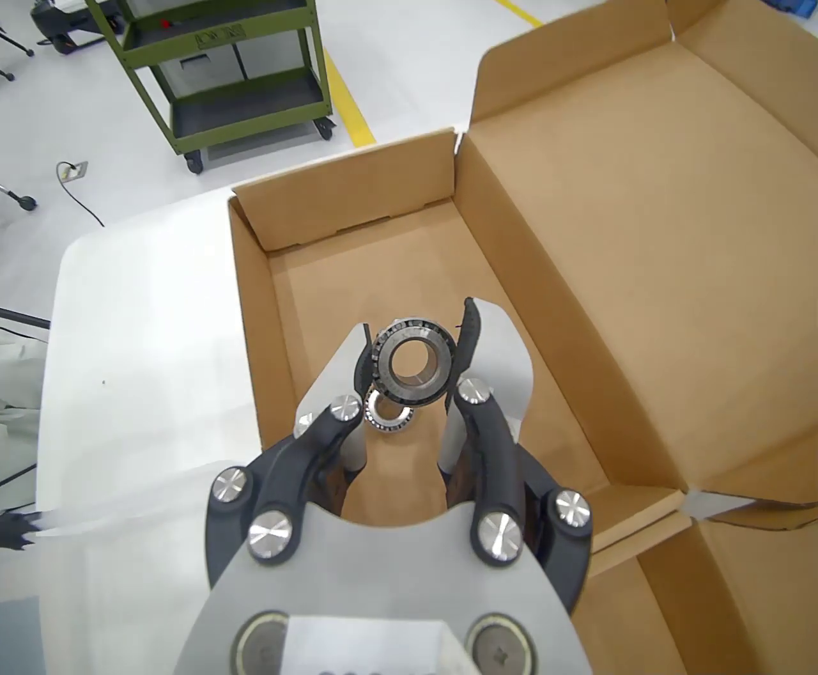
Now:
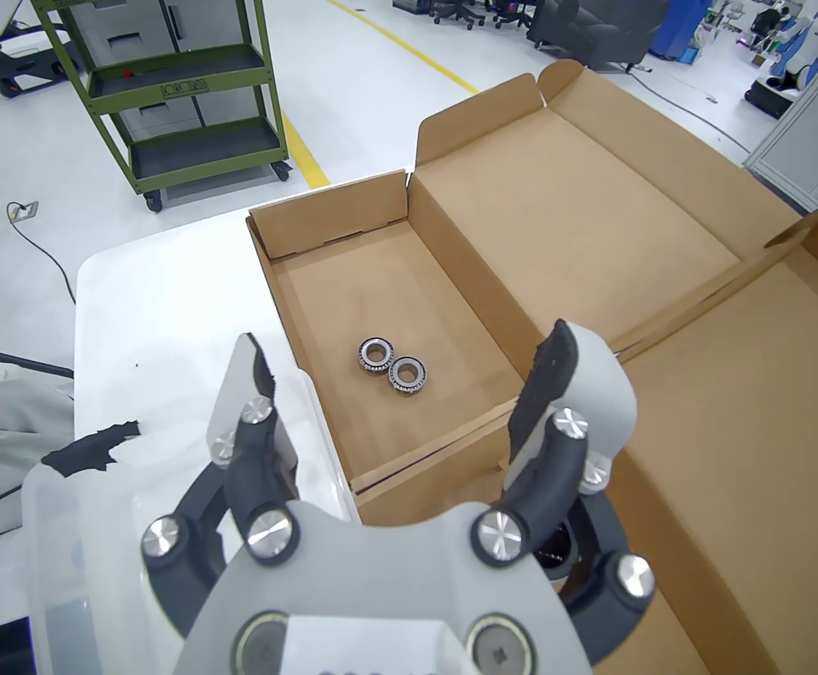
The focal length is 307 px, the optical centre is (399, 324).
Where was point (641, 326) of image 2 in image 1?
[816, 430]
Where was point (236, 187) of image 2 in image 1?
[277, 147]
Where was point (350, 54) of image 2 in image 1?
out of view
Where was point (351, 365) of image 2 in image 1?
hidden
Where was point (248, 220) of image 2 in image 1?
[231, 202]
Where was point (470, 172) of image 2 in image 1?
[552, 134]
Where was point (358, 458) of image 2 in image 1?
hidden
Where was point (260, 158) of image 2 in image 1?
[302, 113]
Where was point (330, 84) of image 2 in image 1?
[383, 28]
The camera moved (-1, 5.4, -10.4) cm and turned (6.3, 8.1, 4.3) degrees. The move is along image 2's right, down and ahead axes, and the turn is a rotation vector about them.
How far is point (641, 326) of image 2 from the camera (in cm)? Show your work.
Same point in image 1: (816, 430)
Lens distortion: too large to triangulate
Estimated depth ~ 26.1 cm
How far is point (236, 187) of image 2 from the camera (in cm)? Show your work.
Same point in image 1: (277, 147)
Lens distortion: small
With the camera's turn undone = (277, 147) rotated by (-6.3, -8.1, -4.3) degrees = (220, 190)
Parallax in x = 220 - 236 = -16 px
Pixels from centre = 220 - 399 = -179 px
Depth = (focal length * move right - pixels from centre * move ahead) / parallax = (307 * (-1) - (-179) * (-10.4)) / (-16) = (-307 - 1861.6) / (-16) = -2168.6 / (-16) = 135.5 cm
